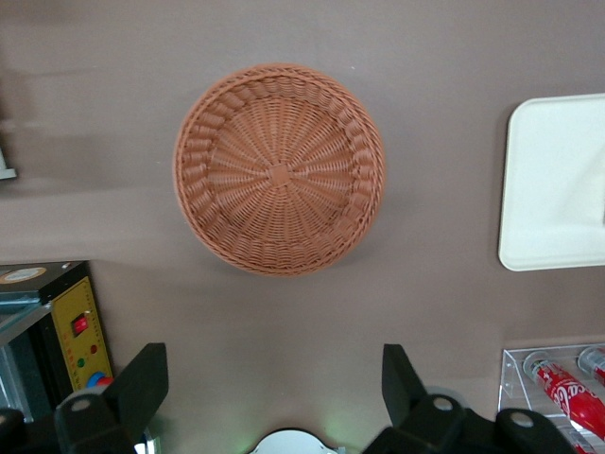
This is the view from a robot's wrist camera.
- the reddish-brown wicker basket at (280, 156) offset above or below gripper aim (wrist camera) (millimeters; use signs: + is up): 99
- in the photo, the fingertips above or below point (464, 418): above
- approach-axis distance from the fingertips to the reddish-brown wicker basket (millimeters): 396
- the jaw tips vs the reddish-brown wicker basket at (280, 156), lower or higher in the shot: lower
